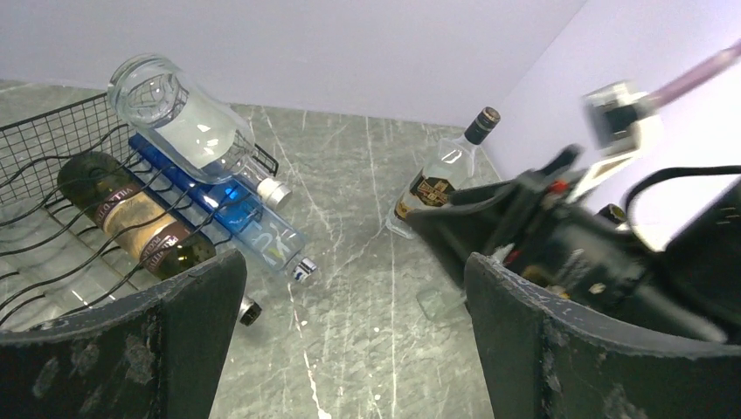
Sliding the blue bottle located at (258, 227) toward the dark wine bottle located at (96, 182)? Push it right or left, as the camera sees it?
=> Left.
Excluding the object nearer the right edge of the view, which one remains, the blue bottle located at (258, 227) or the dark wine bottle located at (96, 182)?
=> The dark wine bottle.
